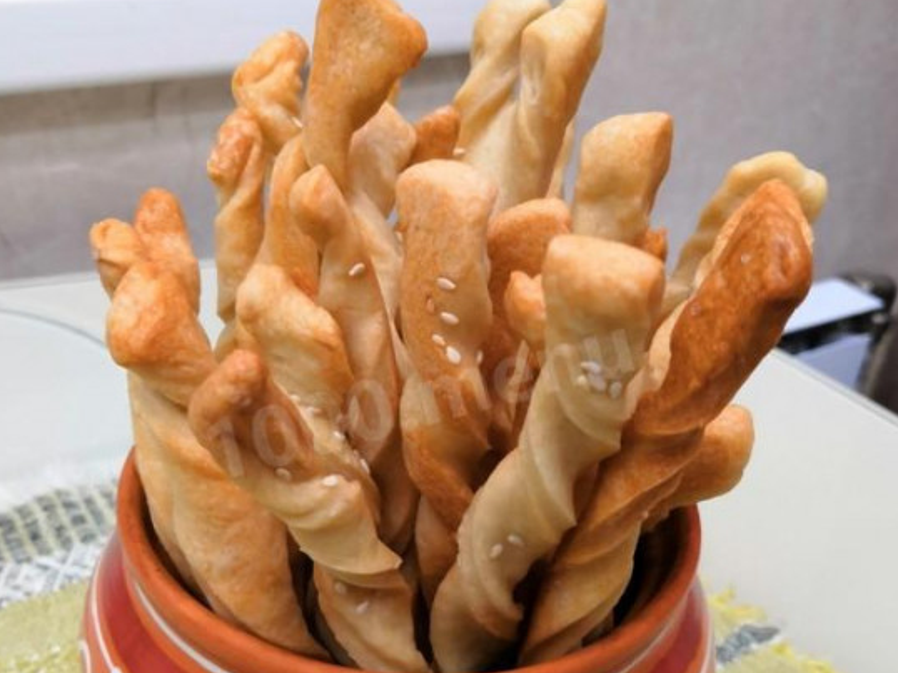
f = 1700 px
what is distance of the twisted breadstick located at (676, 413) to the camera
Approx. 34.6 centimeters

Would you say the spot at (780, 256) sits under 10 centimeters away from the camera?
No

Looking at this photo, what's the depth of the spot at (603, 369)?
Approx. 32.9 centimeters

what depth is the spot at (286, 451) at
Approx. 34.5 centimeters

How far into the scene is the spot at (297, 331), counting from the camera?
Approx. 35.4 centimeters

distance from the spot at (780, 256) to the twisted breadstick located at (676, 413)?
Approx. 4.1 centimeters

